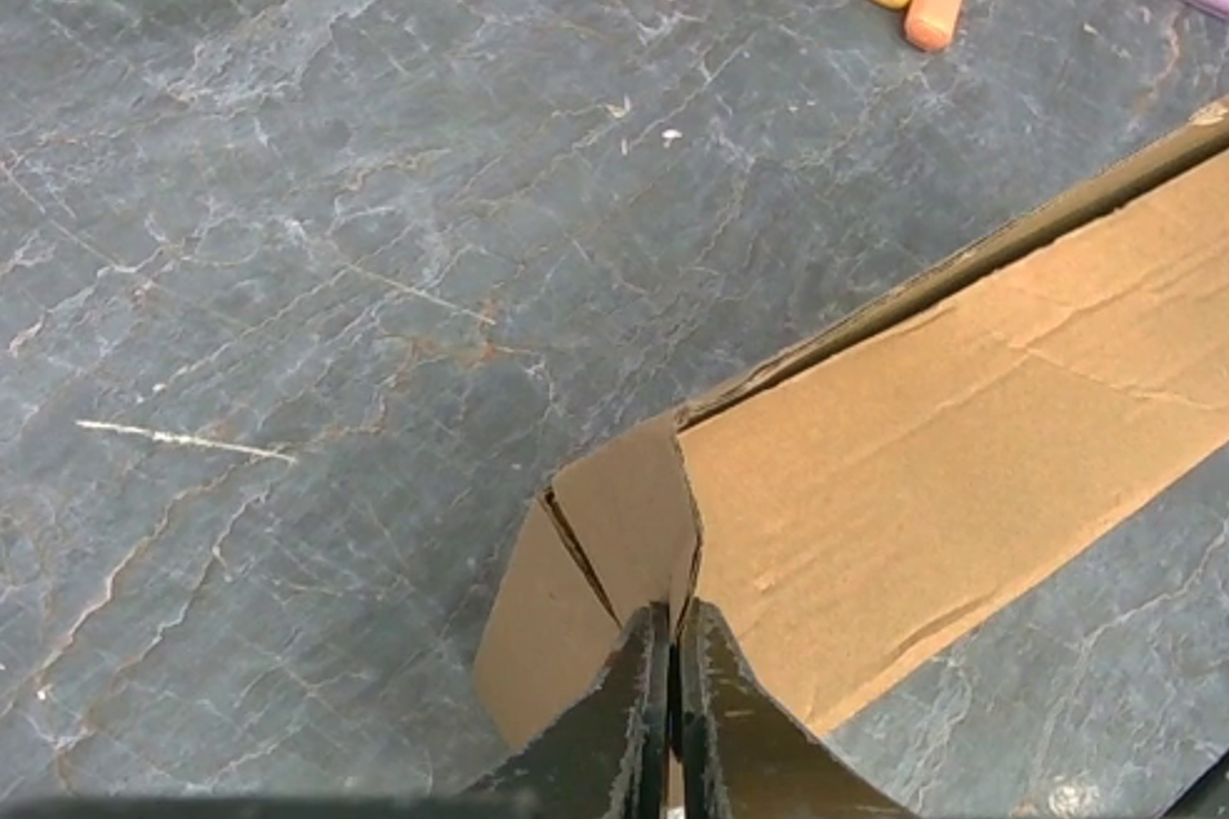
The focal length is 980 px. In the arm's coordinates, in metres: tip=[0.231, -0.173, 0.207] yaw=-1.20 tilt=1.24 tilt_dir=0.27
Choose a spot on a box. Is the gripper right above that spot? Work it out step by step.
Box: pixel (878, 485)
Going straight down, the gripper lands at: (513, 744)
Gap right in the picture ~ 0.044 m
Gap up in the picture ~ 0.032 m
Picture right, in the arm's axes = (cos(yaw), sin(yaw)) = (cos(-1.20), sin(-1.20)) = (0.362, -0.932)
Picture up, in the arm's axes = (-sin(yaw), cos(yaw)) = (0.932, 0.362)
Move = gap right * picture right + gap up * picture up = 0.044 * (0.362, -0.932) + 0.032 * (0.932, 0.362) = (0.046, -0.029) m
Target = tip + move = (0.231, -0.173) + (0.046, -0.029) = (0.277, -0.202) m
Distance to move = sqrt(0.046**2 + (-0.029)**2) = 0.054 m
Lined up (within 0.02 m)? 0.054 >= 0.02, so no
